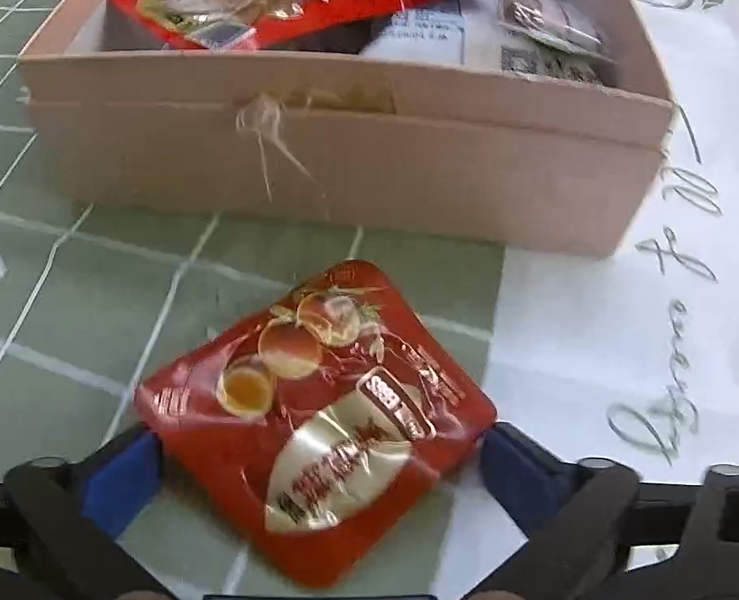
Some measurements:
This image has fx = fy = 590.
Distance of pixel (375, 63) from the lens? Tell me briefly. Its depth is about 0.145 m.
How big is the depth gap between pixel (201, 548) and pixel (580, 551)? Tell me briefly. Pixel (201, 548) is 0.070 m farther back.
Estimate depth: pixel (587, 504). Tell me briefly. I'd estimate 0.079 m.
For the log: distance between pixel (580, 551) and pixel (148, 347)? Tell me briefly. Close to 0.140 m.
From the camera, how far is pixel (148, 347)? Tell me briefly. Estimated at 0.171 m.
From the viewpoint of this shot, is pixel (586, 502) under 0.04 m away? no
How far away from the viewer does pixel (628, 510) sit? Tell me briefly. Pixel (628, 510) sits about 0.079 m away.
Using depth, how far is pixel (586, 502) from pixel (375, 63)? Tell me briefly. Roughly 0.114 m in a straight line.
